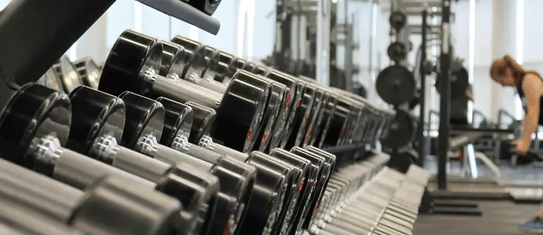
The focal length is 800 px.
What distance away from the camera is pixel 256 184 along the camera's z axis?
1038 mm

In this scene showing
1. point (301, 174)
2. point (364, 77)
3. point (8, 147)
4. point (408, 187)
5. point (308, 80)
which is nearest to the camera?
point (8, 147)

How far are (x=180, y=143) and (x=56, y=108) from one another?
0.40 meters

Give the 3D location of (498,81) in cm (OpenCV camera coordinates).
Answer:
(196, -31, 686)

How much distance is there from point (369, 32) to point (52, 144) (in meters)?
9.79

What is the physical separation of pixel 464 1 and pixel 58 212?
1712 centimetres

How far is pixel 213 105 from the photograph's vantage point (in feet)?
4.73

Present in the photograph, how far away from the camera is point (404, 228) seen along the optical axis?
9.66 ft

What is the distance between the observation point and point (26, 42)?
1.04 m

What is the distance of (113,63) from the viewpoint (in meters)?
1.30

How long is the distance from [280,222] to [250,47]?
2.64 m

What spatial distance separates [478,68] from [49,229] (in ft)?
54.4

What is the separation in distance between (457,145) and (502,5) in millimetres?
6527

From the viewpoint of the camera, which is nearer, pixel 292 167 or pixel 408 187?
pixel 292 167

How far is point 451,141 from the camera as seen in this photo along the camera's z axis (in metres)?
10.4

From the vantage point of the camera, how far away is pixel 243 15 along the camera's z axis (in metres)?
3.61

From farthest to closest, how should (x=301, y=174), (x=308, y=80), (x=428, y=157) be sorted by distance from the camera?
1. (x=428, y=157)
2. (x=308, y=80)
3. (x=301, y=174)

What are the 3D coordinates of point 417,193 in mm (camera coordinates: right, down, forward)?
(849, 443, 4642)

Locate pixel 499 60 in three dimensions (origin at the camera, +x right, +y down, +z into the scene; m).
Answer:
(1.95, -0.49, 6.81)

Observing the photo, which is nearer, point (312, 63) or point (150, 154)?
point (150, 154)

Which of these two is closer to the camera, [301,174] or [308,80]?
[301,174]

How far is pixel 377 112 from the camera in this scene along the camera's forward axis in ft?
16.3

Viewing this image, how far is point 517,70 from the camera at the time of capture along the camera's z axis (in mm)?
6668
